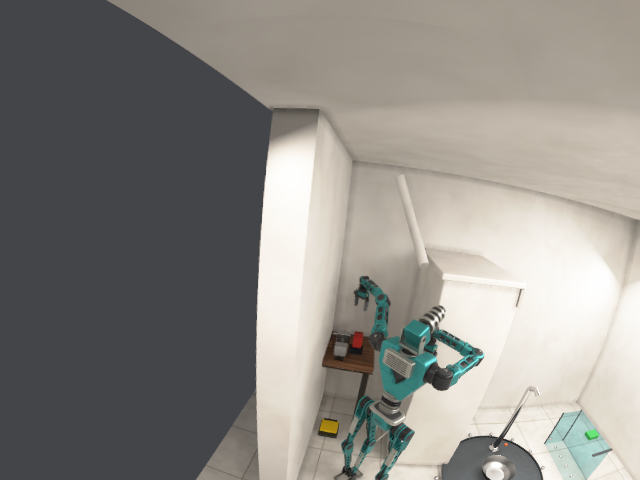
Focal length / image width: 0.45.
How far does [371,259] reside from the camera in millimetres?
2378

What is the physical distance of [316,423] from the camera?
2.248 meters

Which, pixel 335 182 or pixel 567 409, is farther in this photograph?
pixel 567 409

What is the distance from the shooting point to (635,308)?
1607 mm

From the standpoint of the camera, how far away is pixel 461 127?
817 millimetres

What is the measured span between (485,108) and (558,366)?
10.470 ft

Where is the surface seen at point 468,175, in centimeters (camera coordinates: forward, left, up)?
(203.5, -118.1, 51.3)

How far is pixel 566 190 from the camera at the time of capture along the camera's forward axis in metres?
1.516

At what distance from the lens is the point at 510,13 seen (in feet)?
0.741

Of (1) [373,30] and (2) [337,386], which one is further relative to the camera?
(2) [337,386]

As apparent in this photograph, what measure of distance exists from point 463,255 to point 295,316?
1.670 m

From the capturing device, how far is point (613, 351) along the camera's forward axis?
5.887 feet

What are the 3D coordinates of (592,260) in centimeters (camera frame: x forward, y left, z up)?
(194.7, -272.7, -20.5)

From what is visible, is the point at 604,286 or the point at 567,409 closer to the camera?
the point at 604,286

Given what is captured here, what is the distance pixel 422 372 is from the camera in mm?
1193

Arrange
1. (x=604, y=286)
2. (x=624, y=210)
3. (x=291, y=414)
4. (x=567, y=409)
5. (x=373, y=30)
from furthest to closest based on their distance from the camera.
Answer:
1. (x=567, y=409)
2. (x=604, y=286)
3. (x=624, y=210)
4. (x=291, y=414)
5. (x=373, y=30)

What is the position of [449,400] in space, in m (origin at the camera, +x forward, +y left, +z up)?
(1.615, -0.887, -1.099)

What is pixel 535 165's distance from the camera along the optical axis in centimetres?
107.4

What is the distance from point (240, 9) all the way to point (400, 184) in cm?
177.7

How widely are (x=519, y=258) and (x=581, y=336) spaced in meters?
1.374

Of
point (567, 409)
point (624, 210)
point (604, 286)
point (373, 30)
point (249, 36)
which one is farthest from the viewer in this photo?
point (567, 409)

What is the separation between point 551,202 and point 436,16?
2565 mm

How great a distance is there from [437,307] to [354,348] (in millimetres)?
997
